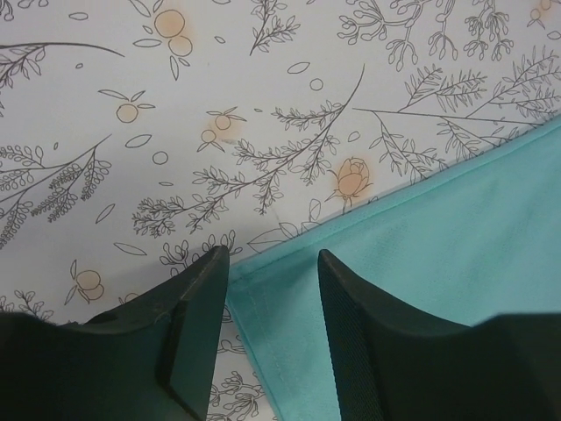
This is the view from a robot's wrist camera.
estimated depth of the spot at pixel (x=550, y=123): 19 centimetres
the spot at pixel (x=394, y=303) depth value: 9 centimetres
Euclidean distance the spot at pixel (x=121, y=309) to the spot at pixel (x=520, y=91): 22 centimetres
